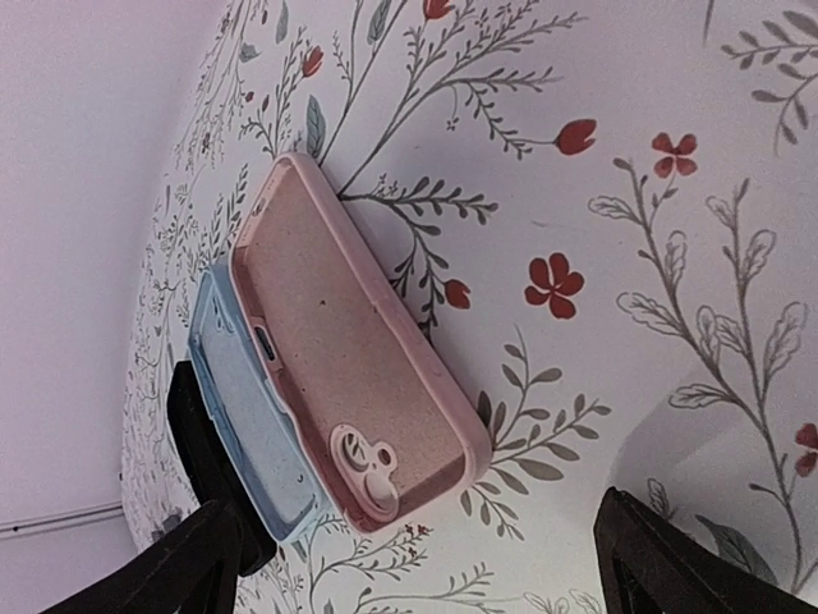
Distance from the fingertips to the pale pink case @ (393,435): six centimetres.
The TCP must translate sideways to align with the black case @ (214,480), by fourteen centimetres to the left.
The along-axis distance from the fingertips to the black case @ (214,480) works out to thirteen centimetres.
